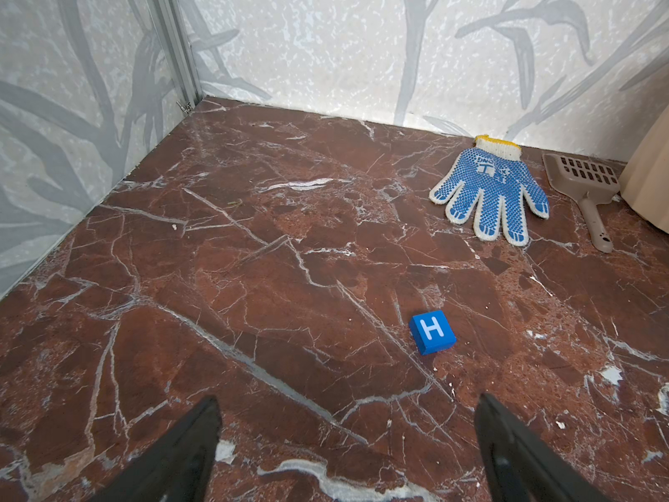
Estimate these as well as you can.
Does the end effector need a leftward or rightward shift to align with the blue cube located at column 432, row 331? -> right
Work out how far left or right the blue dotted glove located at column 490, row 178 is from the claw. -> right by 21.7cm
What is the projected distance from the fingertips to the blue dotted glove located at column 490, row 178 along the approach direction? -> approximately 34.6cm
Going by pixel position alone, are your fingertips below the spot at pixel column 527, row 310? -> yes
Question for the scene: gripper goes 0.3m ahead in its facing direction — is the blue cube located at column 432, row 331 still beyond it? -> no
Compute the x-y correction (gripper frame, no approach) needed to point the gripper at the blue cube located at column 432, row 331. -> right by 7.8cm and down by 8.3cm
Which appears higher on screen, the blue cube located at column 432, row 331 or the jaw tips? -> the blue cube located at column 432, row 331
